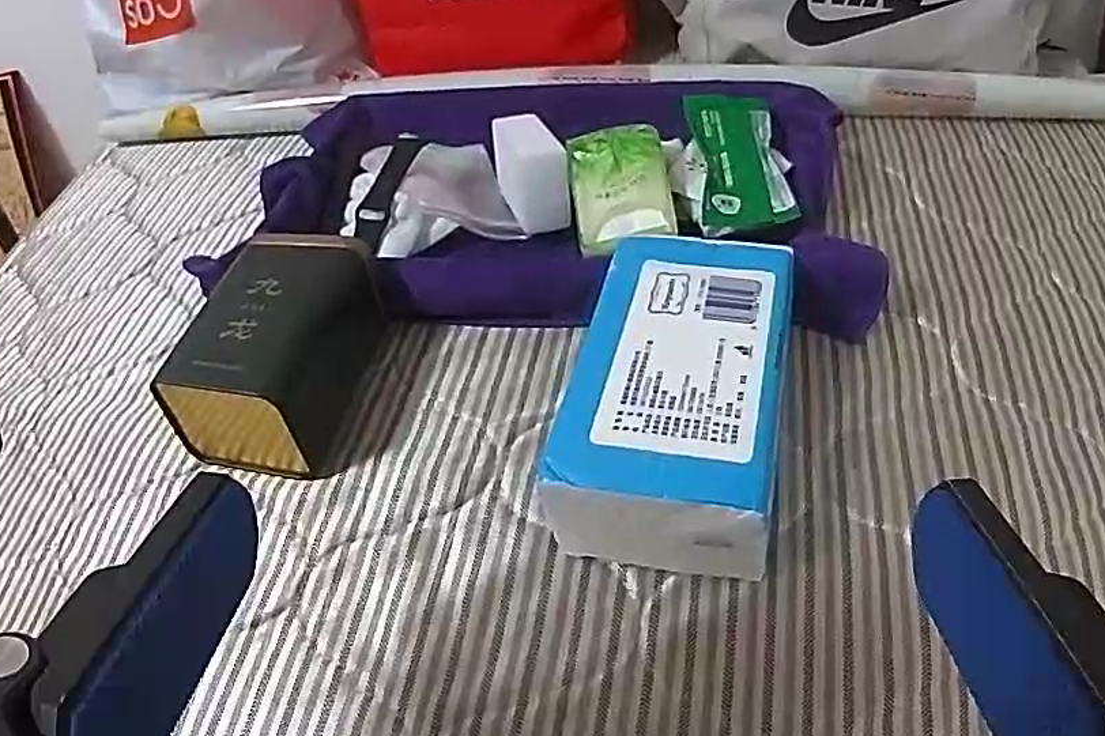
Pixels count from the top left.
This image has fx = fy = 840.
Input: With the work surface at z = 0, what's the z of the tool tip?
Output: 211 mm.
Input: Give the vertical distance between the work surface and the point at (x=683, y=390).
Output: 61 mm.
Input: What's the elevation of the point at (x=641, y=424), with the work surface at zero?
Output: 62 mm.
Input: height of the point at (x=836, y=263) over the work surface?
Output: 45 mm.
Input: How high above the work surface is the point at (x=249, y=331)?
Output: 64 mm.
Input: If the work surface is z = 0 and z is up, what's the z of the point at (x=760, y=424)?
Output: 60 mm.
